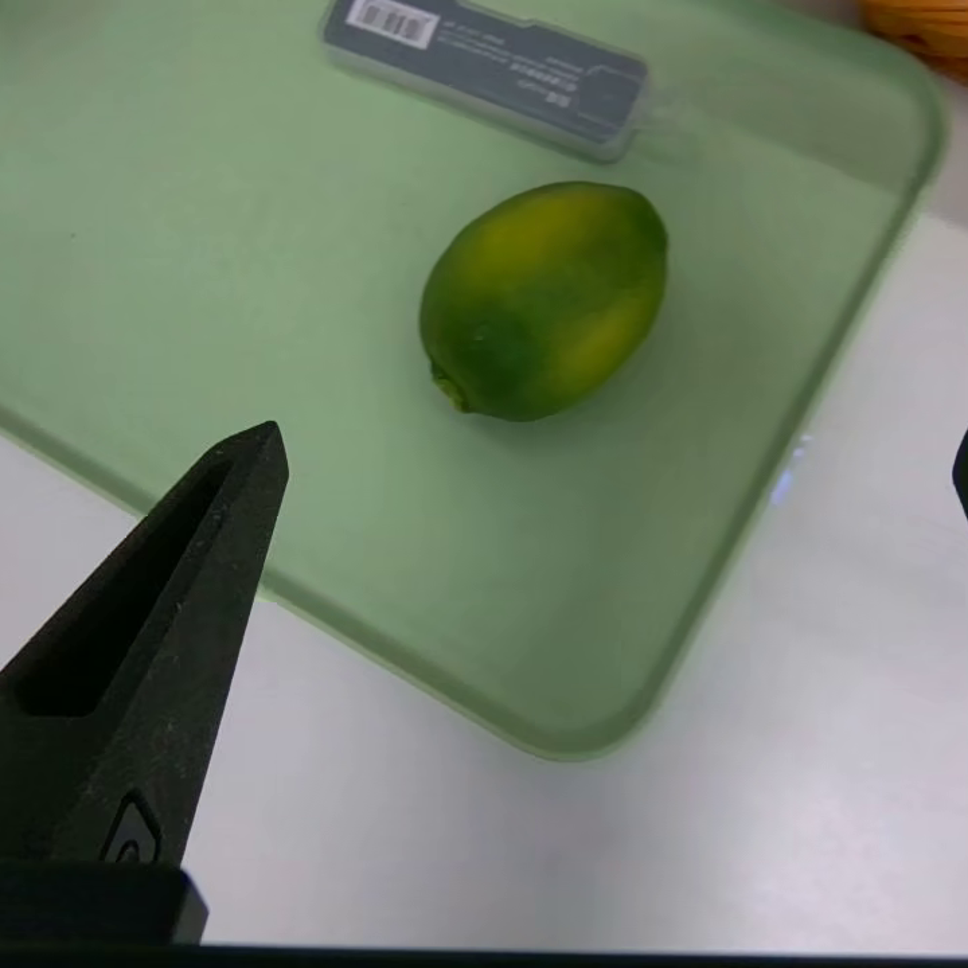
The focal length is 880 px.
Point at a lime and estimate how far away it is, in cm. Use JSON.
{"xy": [543, 291], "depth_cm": 25.6}
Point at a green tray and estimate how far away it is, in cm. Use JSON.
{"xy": [162, 210], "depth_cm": 34.7}
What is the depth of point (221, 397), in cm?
33.4
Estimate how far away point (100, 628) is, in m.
0.082
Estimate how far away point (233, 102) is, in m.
0.347
